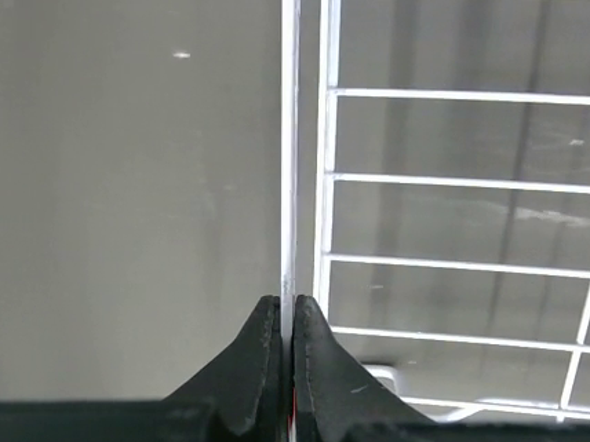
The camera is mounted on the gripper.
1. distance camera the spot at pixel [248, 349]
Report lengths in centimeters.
10.2 centimeters
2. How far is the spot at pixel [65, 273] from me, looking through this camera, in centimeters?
24.1 centimeters
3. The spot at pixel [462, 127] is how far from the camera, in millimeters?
199 millimeters
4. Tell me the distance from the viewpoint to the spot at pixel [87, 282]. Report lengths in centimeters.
24.2 centimeters
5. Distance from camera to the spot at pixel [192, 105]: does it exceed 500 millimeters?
nope
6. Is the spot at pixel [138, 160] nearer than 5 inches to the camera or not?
nope
